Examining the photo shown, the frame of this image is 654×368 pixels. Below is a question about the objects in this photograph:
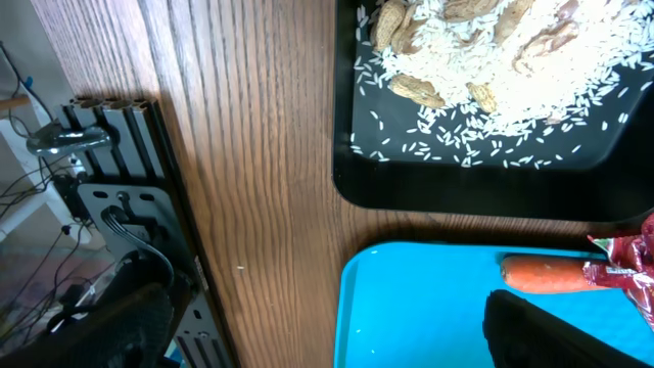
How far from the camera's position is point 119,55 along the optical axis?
20.4 cm

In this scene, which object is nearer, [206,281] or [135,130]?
[135,130]

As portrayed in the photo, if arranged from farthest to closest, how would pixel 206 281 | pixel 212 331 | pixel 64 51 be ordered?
pixel 212 331 → pixel 206 281 → pixel 64 51

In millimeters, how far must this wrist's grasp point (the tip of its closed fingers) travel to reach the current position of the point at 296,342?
333

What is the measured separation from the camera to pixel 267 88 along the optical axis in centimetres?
20.8

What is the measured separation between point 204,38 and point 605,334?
0.436m

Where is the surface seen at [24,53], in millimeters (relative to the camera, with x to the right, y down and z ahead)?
(-1026, -442, 1111)

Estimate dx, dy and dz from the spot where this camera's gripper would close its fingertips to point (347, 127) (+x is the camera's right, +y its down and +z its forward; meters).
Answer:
(0.014, -0.070, 0.115)

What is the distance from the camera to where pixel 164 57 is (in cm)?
20.2

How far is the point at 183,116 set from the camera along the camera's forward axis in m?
0.225

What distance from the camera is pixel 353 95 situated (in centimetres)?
20.3

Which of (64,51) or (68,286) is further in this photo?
(68,286)

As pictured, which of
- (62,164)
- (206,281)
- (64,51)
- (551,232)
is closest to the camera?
(64,51)

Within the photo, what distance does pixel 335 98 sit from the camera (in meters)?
0.164

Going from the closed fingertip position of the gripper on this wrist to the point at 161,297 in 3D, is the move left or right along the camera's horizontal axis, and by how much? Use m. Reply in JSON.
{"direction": "left", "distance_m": 0.045}

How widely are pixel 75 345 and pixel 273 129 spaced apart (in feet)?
0.582

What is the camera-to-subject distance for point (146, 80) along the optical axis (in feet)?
0.695

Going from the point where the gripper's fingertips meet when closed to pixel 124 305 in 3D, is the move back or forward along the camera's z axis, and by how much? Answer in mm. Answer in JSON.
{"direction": "back", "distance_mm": 19}

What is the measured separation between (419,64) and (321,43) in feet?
0.186

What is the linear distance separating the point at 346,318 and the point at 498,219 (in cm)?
17.4

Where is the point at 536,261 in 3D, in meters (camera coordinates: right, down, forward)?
(0.161, 0.059, 0.254)

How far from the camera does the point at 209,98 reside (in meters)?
0.216

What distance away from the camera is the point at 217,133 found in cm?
23.0

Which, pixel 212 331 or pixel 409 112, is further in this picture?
pixel 212 331

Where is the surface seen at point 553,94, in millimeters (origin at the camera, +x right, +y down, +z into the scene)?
(129, -52, 188)

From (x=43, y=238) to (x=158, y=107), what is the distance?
6.285 feet

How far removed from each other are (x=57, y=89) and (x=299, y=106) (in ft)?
4.528
